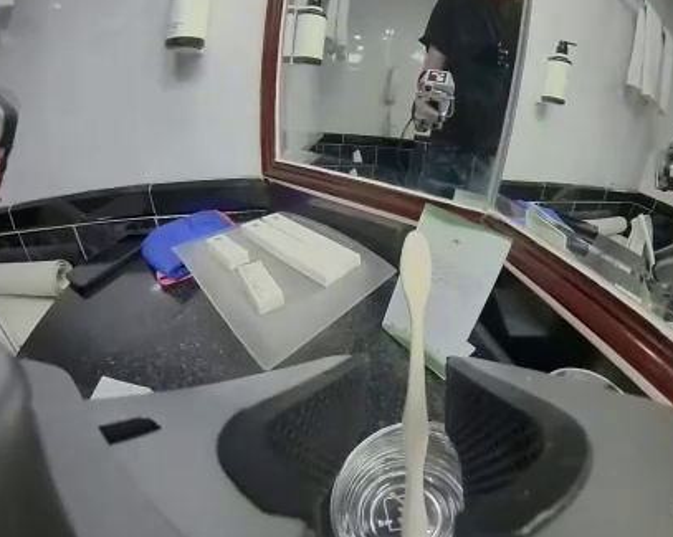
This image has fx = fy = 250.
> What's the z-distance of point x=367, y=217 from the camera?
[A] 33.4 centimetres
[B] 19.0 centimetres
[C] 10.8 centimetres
A
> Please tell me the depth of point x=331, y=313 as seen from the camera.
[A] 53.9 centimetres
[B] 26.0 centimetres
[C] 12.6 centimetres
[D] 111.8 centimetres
B
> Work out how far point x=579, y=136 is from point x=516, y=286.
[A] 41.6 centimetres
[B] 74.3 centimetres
B
